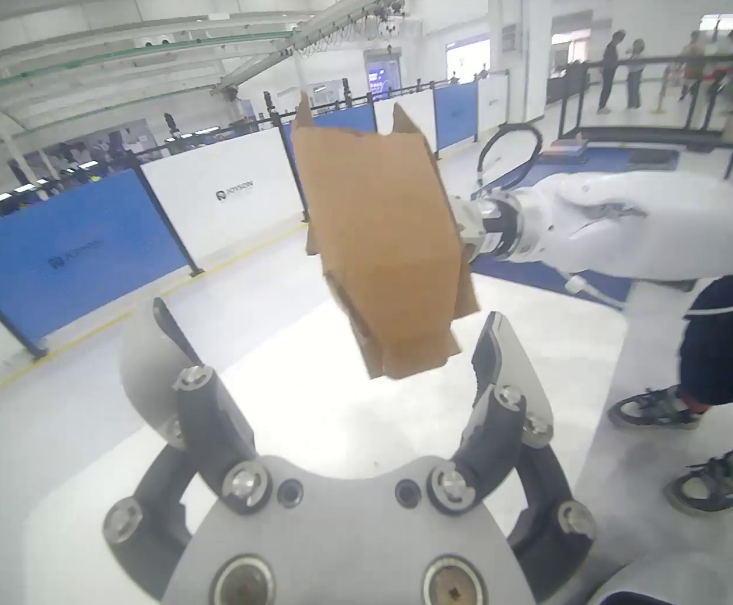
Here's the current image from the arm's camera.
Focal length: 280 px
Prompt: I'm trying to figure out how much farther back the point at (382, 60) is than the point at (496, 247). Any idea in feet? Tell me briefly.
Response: That's about 16 feet.

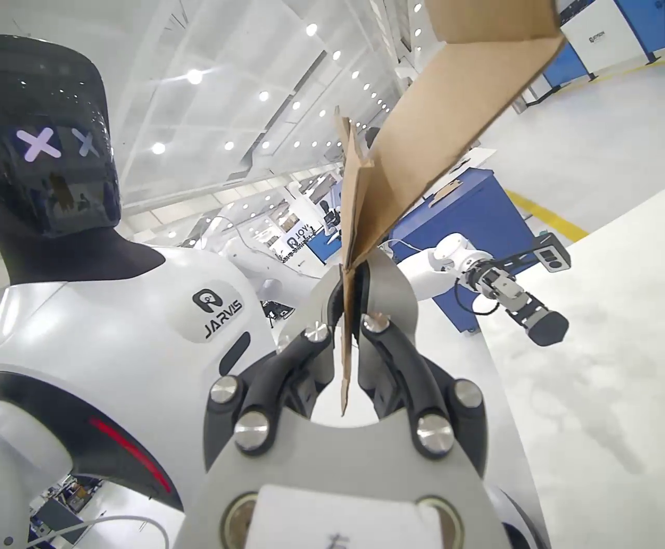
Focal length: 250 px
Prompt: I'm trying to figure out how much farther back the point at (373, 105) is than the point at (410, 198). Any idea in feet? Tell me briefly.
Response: That's about 21 feet.

